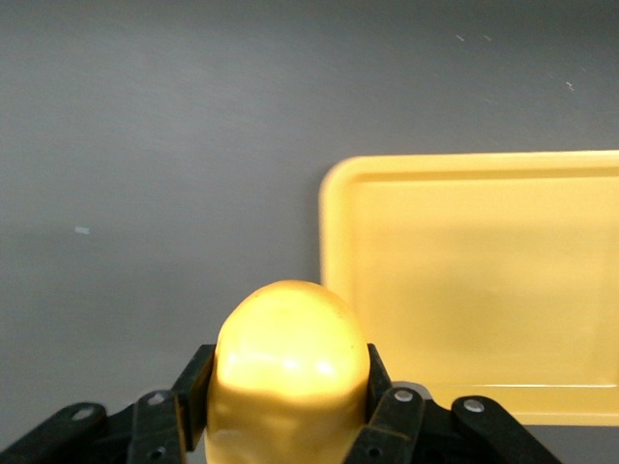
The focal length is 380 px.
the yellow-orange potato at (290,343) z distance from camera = 0.135 m.
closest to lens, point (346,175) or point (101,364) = Point (346,175).
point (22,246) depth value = 0.386 m.
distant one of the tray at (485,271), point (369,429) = The tray at (485,271).
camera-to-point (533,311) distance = 0.365 m.
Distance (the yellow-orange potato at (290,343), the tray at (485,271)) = 0.284 m.
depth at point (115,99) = 0.352 m.
